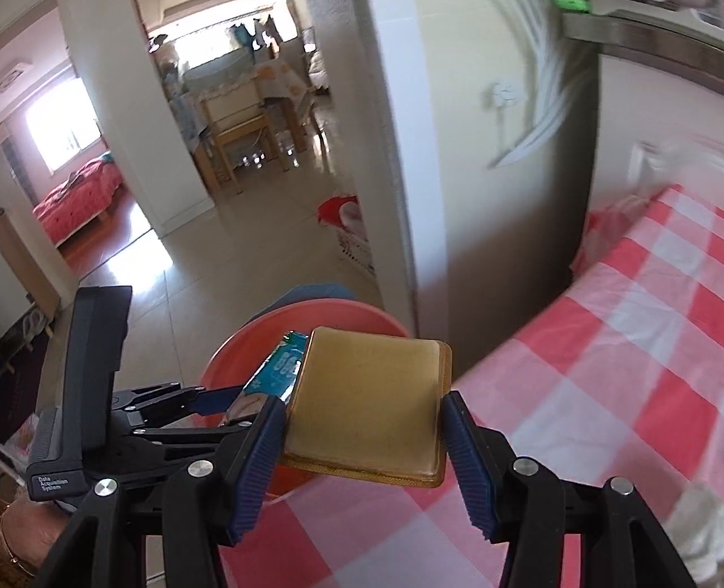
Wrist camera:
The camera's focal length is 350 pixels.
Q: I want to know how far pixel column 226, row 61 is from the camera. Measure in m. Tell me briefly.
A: Its depth is about 1.51 m.
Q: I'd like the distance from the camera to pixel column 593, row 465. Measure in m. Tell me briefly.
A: Approximately 0.13 m.
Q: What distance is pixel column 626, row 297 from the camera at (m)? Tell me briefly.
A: 0.20 m from the camera.
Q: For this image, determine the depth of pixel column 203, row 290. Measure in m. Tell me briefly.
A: 1.41 m, roughly.
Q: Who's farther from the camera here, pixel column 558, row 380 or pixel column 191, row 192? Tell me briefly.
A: Looks like pixel column 191, row 192.
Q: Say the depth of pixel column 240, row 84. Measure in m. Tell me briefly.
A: Roughly 1.65 m from the viewpoint.
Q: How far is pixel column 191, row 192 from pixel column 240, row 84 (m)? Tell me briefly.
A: That's roughly 0.76 m.
